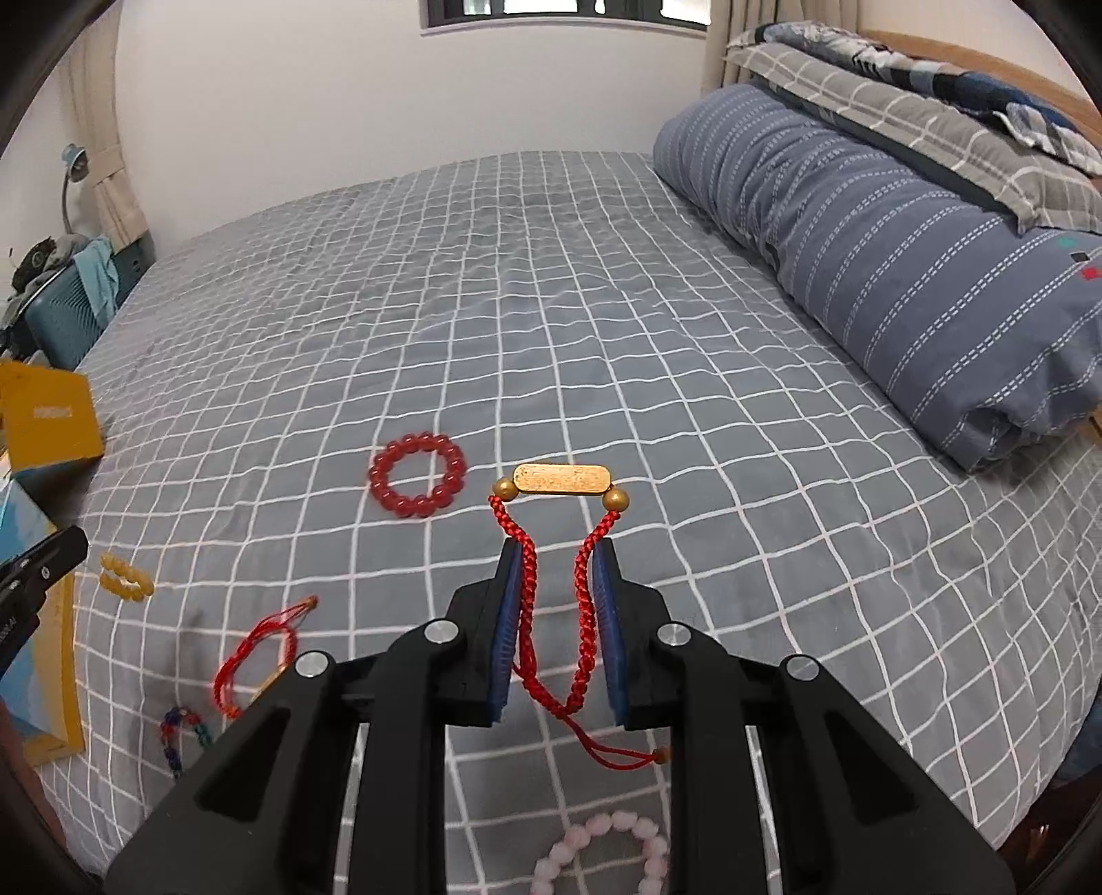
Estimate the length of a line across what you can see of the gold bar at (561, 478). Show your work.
True size ≈ 2.9 cm
Endpoints: (513, 477), (611, 480)
Size in the image = √((611 - 513)² + (480 - 477)²) = 98 px
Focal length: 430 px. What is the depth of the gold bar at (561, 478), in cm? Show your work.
Depth = focal length · true size / size in the image = 430 · 2.9 / 98 = 12.7 cm
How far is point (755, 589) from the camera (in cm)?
21.8
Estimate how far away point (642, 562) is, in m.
0.234
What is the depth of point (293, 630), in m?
0.197
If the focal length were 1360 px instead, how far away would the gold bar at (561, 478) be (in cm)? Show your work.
Depth = focal length · true size / size in the image = 1360 · 2.9 / 98 = 40.2 cm
